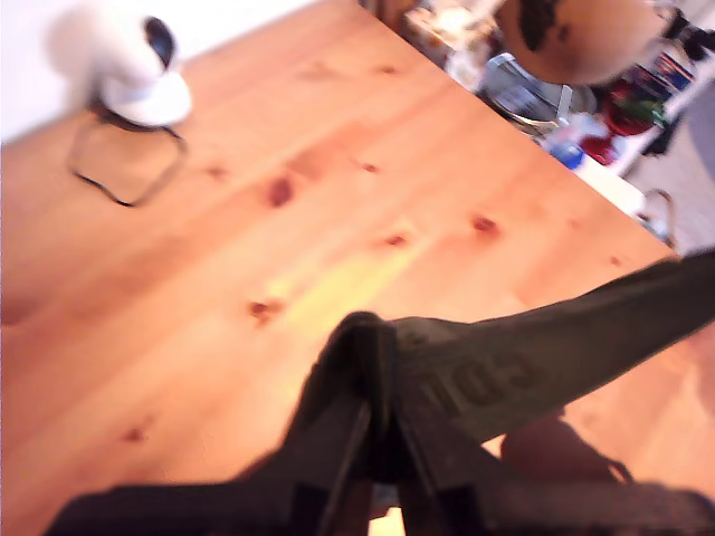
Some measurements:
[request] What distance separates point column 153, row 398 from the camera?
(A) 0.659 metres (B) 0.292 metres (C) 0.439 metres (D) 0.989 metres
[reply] C
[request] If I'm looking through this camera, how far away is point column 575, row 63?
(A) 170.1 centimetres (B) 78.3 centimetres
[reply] B
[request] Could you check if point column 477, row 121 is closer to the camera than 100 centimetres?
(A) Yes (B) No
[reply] A
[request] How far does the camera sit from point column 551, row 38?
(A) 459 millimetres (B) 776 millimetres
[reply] B
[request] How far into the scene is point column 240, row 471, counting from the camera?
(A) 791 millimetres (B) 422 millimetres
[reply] B
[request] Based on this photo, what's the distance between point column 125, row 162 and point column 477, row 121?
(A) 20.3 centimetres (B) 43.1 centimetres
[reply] B
